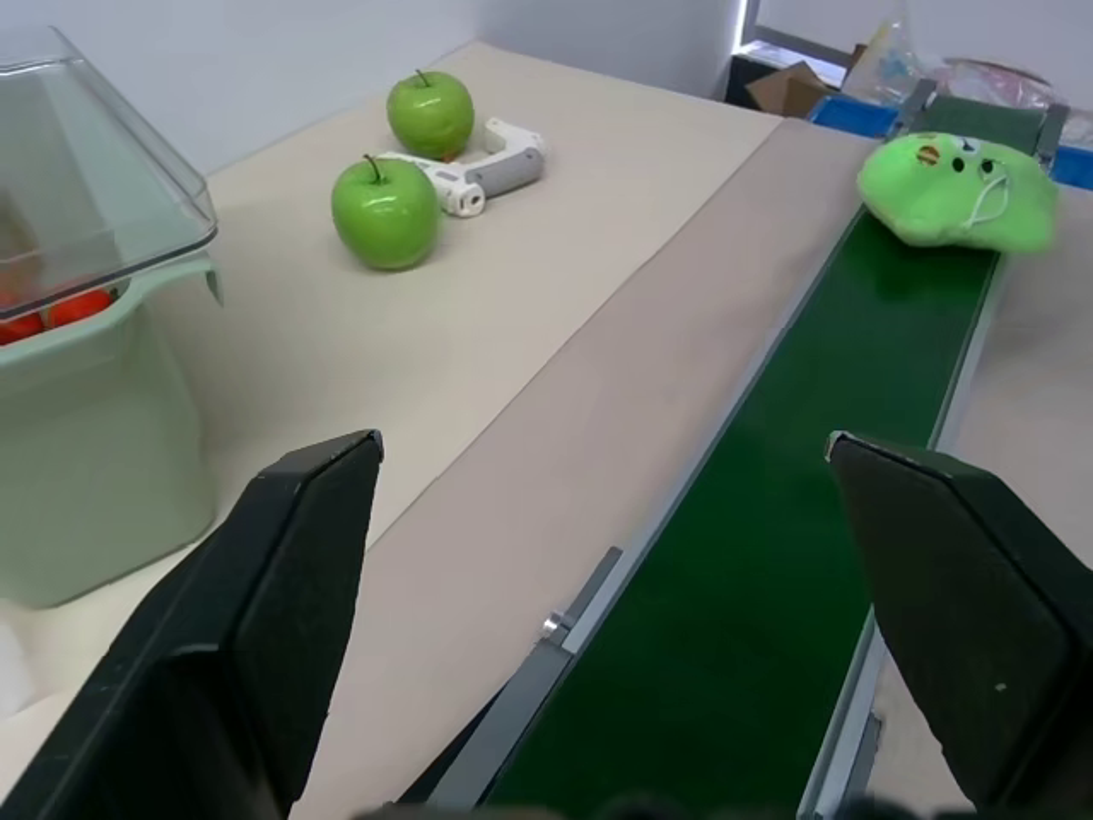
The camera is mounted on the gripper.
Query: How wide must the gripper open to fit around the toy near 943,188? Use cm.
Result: 6 cm
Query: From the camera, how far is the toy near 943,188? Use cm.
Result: 35 cm
